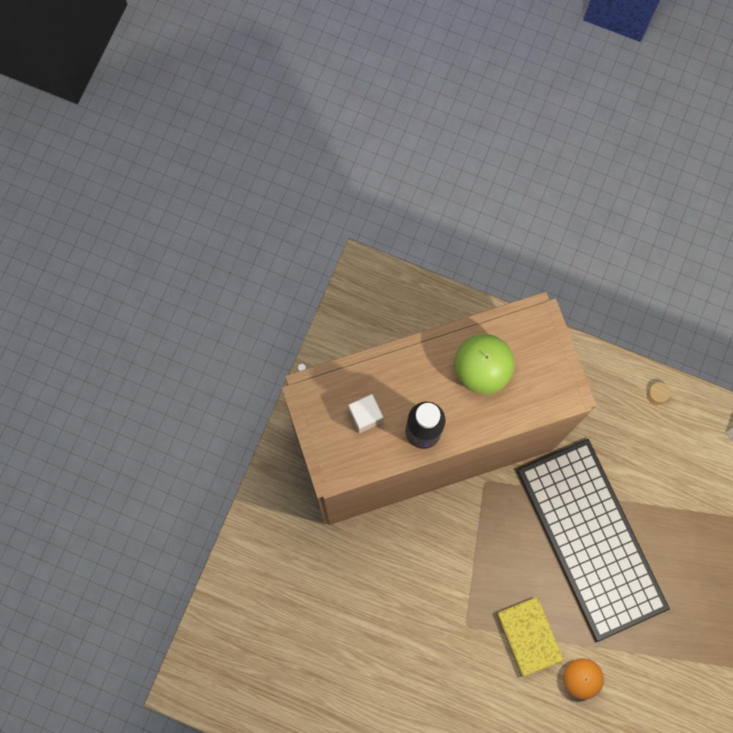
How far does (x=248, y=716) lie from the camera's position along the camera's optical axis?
6.650 ft

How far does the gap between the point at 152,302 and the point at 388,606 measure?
45.33 inches

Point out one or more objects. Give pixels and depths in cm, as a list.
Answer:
- bottle (425, 424): 162.7 cm
- cylinder (658, 393): 211.5 cm

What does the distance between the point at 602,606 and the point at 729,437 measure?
0.355m

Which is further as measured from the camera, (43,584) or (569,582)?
(43,584)

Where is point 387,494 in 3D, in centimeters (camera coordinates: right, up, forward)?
(3.1, -19.2, 193.4)

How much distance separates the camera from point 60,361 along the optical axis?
291.0 cm

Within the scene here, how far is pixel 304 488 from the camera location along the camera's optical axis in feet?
6.906

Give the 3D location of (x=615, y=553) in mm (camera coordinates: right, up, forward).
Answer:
(400, -300, 2066)

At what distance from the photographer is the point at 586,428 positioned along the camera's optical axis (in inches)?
83.82

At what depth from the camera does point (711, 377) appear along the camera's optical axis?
2911 millimetres

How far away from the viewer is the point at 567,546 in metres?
2.068

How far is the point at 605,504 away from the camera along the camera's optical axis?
2083mm

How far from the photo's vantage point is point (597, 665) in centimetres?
200.6

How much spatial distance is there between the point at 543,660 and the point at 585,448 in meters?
0.347

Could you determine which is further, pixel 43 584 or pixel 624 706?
pixel 43 584

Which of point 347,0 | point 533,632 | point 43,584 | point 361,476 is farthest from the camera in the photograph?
point 347,0

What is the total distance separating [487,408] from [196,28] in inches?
66.45
